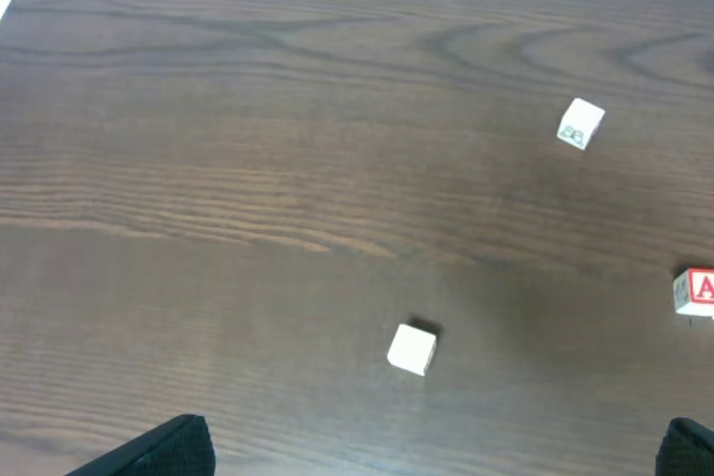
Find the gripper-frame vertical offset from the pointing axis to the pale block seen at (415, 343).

For the arm to point straight at the pale block seen at (415, 343), its up/down shift in the tool frame is 149 millimetres down.

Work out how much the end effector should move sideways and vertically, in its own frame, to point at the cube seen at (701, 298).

To line the gripper up with the cube seen at (701, 298) in its own frame, it should move 215 millimetres right and 118 millimetres down.

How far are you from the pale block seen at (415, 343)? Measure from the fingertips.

The fingertips are 290 millimetres from the pale block seen at (415, 343).

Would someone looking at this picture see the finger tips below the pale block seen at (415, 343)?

Yes.

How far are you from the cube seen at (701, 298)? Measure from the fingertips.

The fingertips are 362 millimetres from the cube seen at (701, 298).

